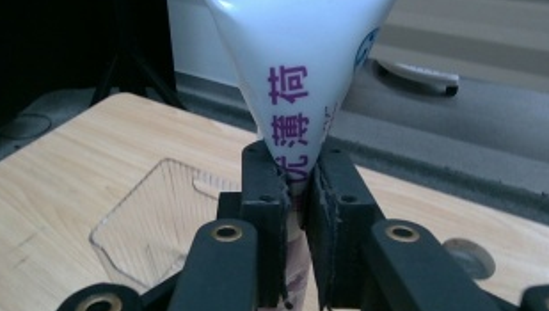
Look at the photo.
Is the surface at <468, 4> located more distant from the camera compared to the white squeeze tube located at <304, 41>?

yes

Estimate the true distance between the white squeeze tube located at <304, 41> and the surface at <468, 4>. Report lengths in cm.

131.0

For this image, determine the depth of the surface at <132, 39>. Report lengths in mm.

1400

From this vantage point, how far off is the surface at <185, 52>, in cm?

173.1

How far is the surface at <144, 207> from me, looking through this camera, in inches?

12.2

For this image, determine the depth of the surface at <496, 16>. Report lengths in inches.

45.6

